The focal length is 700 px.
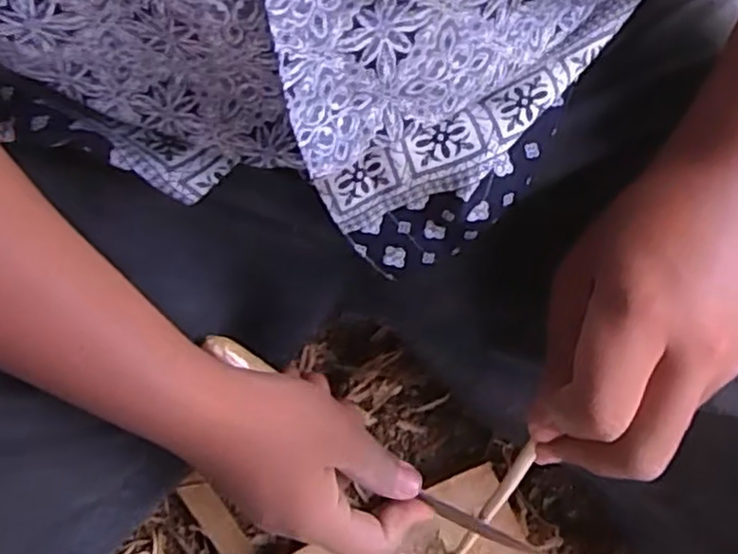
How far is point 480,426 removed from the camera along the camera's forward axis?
46.0cm

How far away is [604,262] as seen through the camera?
27.9 centimetres

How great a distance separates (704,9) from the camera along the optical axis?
34.6 cm

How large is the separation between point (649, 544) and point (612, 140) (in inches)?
9.63

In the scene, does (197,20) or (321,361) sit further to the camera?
(321,361)

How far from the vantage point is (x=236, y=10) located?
221 mm

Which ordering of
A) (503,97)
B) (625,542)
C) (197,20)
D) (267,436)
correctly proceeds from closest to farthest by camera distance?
1. (197,20)
2. (503,97)
3. (267,436)
4. (625,542)

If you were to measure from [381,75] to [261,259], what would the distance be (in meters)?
0.120

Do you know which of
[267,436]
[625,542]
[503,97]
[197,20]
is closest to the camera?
[197,20]

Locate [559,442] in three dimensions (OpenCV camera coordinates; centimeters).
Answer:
(7.7, 6.8, 28.3)

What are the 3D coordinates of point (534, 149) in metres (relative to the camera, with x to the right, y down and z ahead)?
(0.073, -0.056, 0.310)

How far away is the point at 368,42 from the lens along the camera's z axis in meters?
0.242

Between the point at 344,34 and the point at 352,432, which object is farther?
the point at 352,432

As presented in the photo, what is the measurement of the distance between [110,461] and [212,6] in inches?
8.98

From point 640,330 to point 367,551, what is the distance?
18.0 centimetres

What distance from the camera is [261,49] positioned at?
0.236 metres

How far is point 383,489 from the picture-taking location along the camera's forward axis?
0.355 m

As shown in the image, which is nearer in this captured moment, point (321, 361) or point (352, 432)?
point (352, 432)

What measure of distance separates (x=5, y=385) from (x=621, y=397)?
0.251m

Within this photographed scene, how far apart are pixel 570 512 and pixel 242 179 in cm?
30.7

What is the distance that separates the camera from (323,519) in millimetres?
336

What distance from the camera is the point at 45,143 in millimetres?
292

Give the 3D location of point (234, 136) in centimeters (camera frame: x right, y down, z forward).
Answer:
(-5.4, -5.6, 27.9)
